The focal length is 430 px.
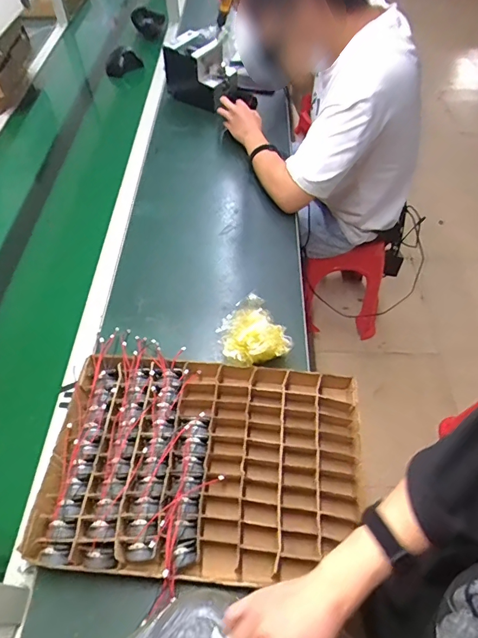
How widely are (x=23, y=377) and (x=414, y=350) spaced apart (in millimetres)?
1311

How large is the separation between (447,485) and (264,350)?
1.212 ft

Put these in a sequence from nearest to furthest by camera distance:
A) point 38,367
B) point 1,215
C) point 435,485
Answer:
1. point 435,485
2. point 38,367
3. point 1,215

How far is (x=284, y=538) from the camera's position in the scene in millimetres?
604

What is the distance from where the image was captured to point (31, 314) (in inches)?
36.23

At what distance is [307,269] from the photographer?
1428mm

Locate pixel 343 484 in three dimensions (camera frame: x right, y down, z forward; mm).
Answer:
(157, 248, 641)

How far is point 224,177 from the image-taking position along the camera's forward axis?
1.122m

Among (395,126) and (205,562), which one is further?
(395,126)

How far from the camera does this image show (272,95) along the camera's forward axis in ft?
4.375

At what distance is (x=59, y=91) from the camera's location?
166.6 centimetres

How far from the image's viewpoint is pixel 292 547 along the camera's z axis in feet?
1.964

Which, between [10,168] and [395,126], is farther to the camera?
[10,168]

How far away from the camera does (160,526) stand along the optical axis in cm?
57.7

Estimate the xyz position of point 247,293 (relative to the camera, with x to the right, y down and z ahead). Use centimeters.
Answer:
(1.9, -5.3, 89.3)

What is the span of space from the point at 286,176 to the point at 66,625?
2.929ft

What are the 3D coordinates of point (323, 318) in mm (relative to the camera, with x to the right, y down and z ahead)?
(309, -3, 1568)

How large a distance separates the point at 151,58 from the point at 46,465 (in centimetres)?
167.3

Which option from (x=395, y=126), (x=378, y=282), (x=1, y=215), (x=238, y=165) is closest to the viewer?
(x=395, y=126)

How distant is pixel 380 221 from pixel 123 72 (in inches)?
38.53

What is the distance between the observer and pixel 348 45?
0.990 m

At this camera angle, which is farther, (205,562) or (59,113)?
(59,113)

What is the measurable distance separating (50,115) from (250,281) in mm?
1223
